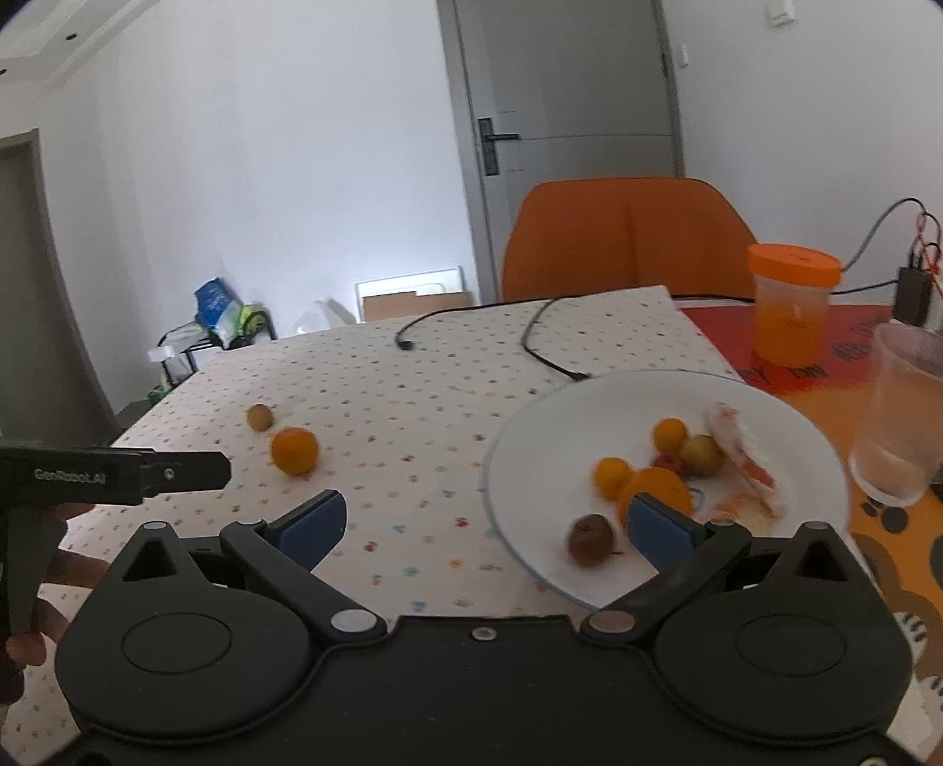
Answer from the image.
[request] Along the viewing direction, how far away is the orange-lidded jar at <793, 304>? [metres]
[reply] about 0.321 m
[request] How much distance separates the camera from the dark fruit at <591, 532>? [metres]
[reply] about 0.196 m
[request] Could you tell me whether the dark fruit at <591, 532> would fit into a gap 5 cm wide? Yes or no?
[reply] yes
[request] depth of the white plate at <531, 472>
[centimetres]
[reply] about 24.6 cm
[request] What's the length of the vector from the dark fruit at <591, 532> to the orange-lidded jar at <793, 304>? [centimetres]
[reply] about 29.8 cm
